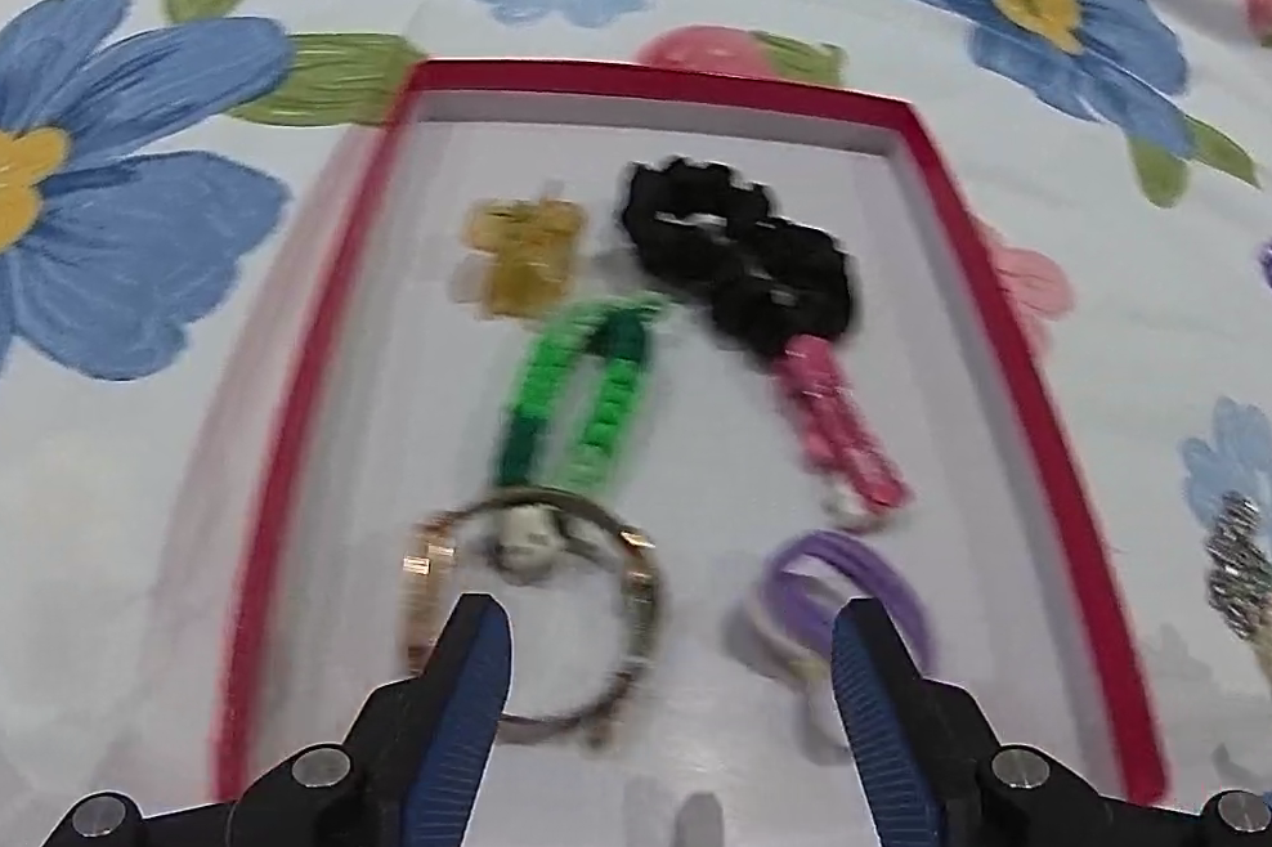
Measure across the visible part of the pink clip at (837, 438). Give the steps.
Real span ≈ 5.7 cm
Edge pixels: (790, 349), (881, 520)
Span in pixels = sqrt((881 - 790)^2 + (520 - 349)^2) = 194 px
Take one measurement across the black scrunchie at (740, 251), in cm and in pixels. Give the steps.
Real span ≈ 8.9 cm
Edge pixels: (627, 180), (846, 337)
Span in pixels = sqrt((846 - 627)^2 + (337 - 180)^2) = 269 px
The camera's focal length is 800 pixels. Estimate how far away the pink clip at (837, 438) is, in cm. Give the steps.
Distance = focal length * real span / span in pixels = 800 * 5.7 / 194 = 23.5 cm
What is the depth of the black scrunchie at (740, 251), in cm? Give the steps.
Distance = focal length * real span / span in pixels = 800 * 8.9 / 269 = 26.5 cm
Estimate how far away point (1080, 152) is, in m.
0.36
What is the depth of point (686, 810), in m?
0.17
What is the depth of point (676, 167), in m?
0.26
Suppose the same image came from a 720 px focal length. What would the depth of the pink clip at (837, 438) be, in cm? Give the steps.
Distance = focal length * real span / span in pixels = 720 * 5.7 / 194 = 21.2 cm
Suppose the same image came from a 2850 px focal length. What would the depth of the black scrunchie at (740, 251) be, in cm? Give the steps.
Distance = focal length * real span / span in pixels = 2850 * 8.9 / 269 = 94.3 cm
